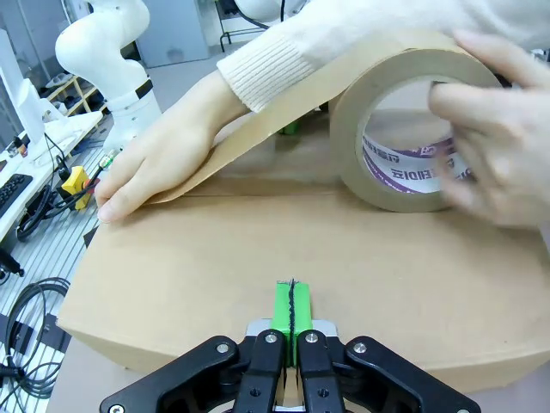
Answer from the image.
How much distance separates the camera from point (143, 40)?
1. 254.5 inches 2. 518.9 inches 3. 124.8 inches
3.
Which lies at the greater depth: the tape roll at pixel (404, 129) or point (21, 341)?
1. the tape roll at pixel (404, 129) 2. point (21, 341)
2.
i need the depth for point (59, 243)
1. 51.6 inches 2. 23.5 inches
2.
